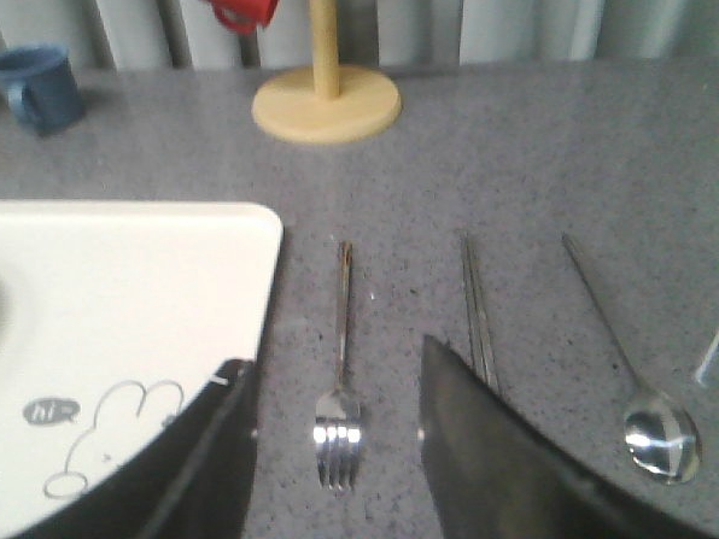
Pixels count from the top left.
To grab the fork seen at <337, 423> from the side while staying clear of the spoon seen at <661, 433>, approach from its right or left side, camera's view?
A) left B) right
A) left
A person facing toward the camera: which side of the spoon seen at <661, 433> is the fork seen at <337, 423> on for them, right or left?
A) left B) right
B) right
